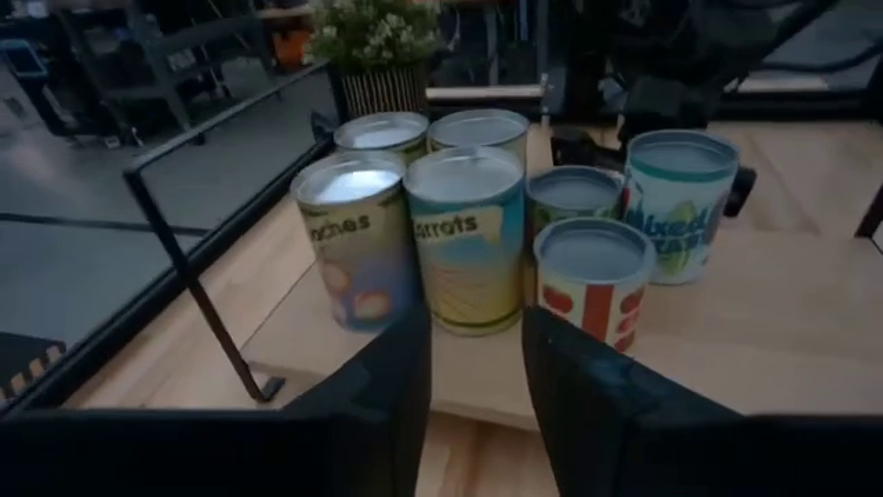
Operator: Sweeping your gaze from the left side of the picture, which of the silver-topped can at (391, 131) or the taller can at (669, 207) would you notice later?
a: the taller can b: the silver-topped can
Robot: a
Operator: Which way would a fan aimed from the taller can at (669, 207) at the silver-topped can at (391, 131) push the air, right or left as seen by the camera?
a: right b: left
Robot: b
